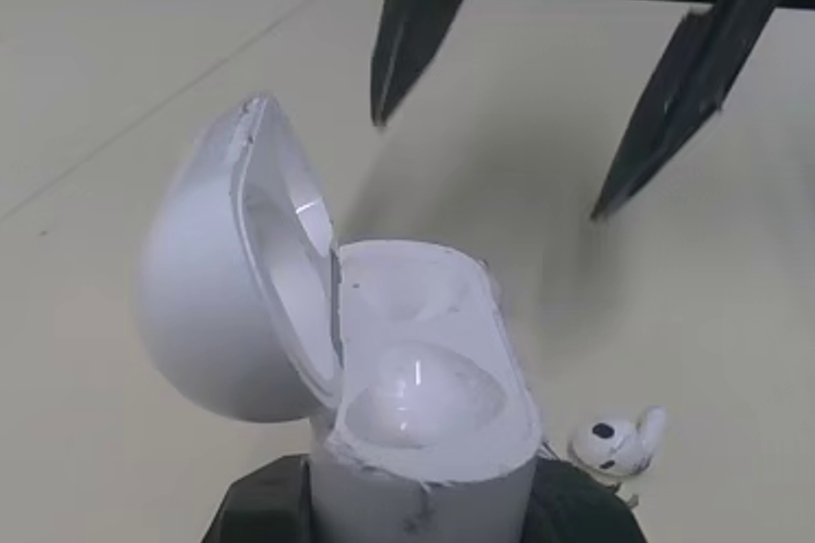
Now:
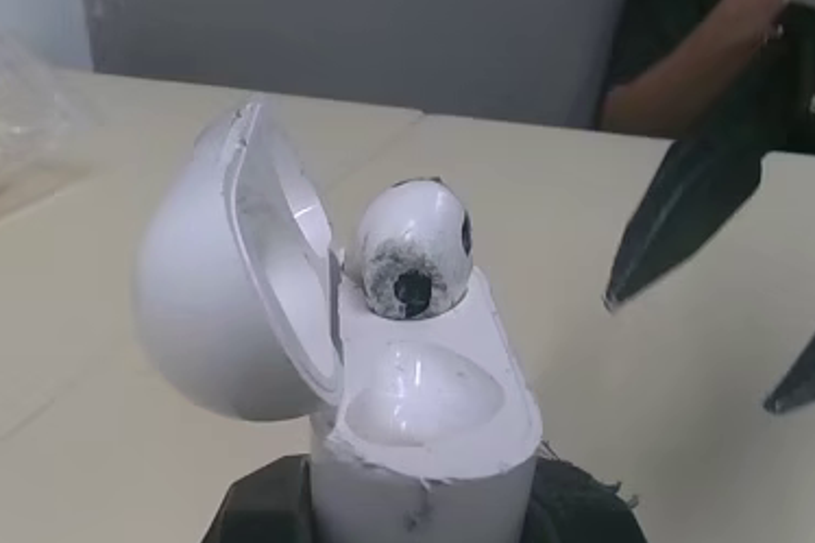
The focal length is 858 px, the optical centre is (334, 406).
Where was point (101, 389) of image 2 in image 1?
out of view
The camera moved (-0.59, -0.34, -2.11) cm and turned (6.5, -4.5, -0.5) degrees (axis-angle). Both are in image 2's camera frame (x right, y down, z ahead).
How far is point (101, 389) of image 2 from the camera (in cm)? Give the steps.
Same point in image 1: out of view, so can't triangulate
Estimated depth ≈ 33.6 cm
